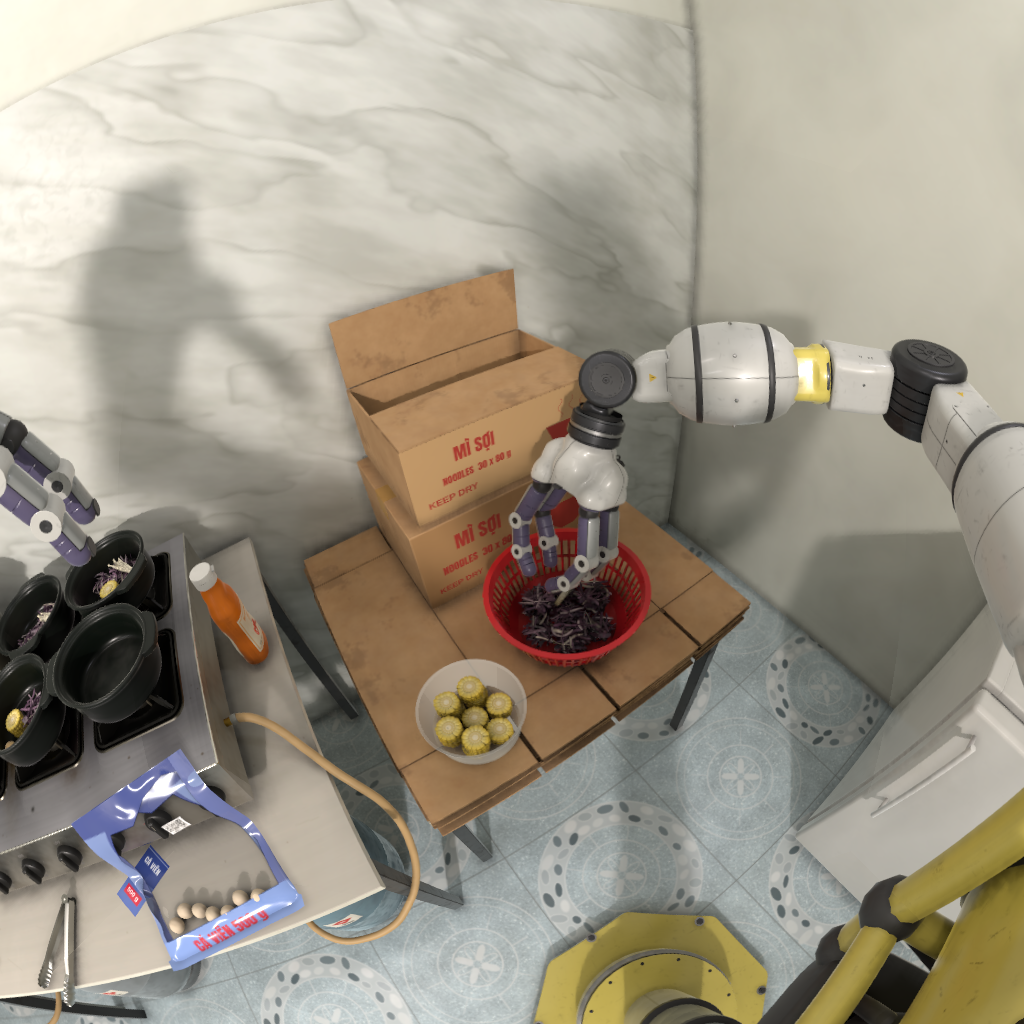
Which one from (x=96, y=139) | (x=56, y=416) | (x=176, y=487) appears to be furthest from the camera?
(x=176, y=487)

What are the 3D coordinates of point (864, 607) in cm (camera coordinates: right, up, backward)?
(109.4, -29.6, -127.3)

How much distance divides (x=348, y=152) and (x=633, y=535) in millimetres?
975

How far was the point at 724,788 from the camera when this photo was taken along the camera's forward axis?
1.203 metres

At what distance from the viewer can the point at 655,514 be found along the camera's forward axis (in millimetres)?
1942

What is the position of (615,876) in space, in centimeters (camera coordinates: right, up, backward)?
(27.3, -96.2, -106.3)

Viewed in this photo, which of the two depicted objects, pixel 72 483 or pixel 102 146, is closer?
pixel 72 483

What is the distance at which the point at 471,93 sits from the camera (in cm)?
74.8

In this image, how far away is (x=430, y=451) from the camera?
0.796m

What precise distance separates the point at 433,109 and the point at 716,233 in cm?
86.6

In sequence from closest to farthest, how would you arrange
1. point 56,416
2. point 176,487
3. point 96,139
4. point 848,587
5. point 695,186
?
point 96,139
point 56,416
point 176,487
point 695,186
point 848,587

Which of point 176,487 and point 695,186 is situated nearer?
point 176,487

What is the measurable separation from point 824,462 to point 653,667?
861 millimetres

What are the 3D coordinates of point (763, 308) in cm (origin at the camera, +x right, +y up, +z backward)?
(69.8, 56.5, -119.4)

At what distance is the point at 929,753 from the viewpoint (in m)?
0.576

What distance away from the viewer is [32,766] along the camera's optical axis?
0.473m

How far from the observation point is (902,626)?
1154 millimetres

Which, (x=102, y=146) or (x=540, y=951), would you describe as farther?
(x=540, y=951)

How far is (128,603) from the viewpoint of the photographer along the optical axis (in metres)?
0.657

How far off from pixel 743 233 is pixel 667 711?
1.416 meters

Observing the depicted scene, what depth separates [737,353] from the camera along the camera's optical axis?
0.578 meters

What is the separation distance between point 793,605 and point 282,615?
1.614 meters

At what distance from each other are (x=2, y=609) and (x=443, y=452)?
1.104m
